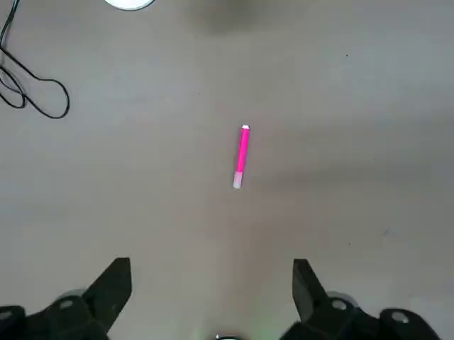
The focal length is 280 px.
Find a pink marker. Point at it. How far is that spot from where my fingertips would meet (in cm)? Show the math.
Where the fingertips would meet: at (213, 263), depth ≈ 15.6 cm
Pink marker: at (243, 142), depth ≈ 55.8 cm
Ahead = object depth − fingertip depth = 55.8 − 15.6 = 40.2 cm
Right of the fingertips ≈ 3.9 cm
Down from the fingertips ≈ -11.5 cm
Distance = √(ahead² + right² + down²) = √(40.2² + 3.9² + (-11.5)²) = 42.0 cm
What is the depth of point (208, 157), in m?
0.58
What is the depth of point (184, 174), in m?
0.58
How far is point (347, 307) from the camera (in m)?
0.09
